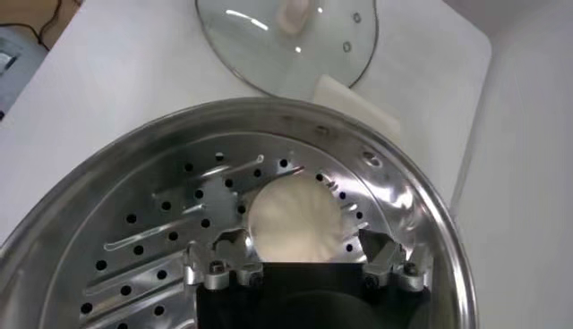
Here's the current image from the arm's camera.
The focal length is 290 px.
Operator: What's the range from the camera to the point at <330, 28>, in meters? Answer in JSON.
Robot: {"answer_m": 0.446}
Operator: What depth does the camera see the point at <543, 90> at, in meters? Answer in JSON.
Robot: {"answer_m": 0.446}
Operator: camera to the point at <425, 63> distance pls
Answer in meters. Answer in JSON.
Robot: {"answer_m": 0.501}
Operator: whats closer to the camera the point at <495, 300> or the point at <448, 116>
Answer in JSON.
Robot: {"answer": "point at <495, 300>"}
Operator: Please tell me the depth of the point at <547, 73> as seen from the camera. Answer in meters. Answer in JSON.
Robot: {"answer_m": 0.454}
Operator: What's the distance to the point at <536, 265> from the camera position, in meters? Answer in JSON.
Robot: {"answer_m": 0.351}
